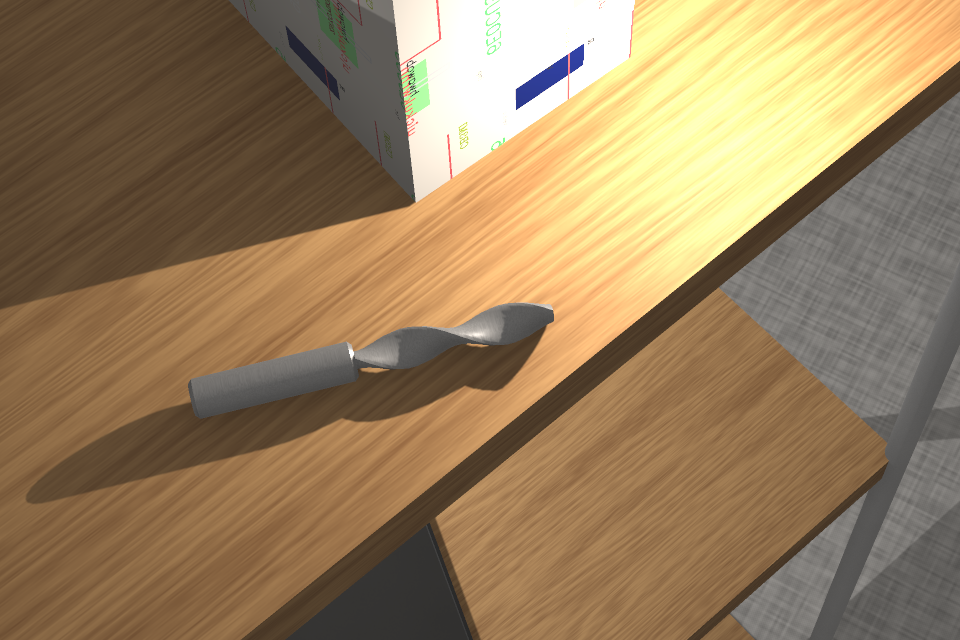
camera depth of the surface at column 763, row 625 ... 1046mm
camera depth of the surface at column 290, row 168 ... 434mm
camera depth of the surface at column 31, row 199 ... 432mm
camera depth of the surface at column 125, row 545 ... 389mm
camera depth of the surface at column 587, row 543 ... 720mm
